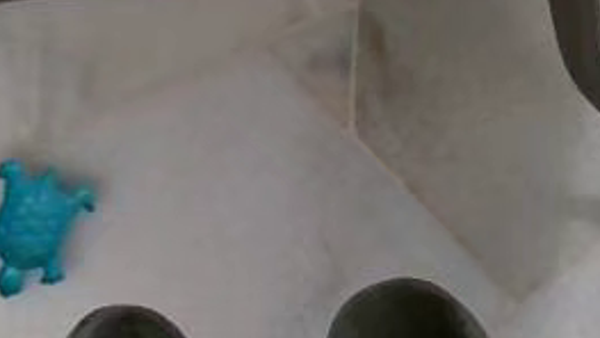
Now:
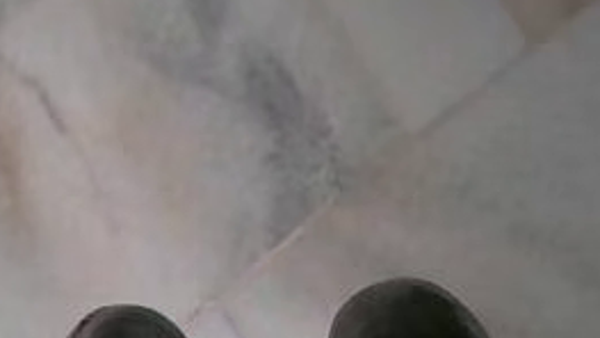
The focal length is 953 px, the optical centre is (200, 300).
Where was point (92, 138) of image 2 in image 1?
out of view
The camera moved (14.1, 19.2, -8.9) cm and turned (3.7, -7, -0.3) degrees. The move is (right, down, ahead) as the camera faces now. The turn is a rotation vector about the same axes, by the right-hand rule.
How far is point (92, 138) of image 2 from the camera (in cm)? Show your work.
Same point in image 1: out of view, so can't triangulate
Estimated depth ≈ 72.8 cm
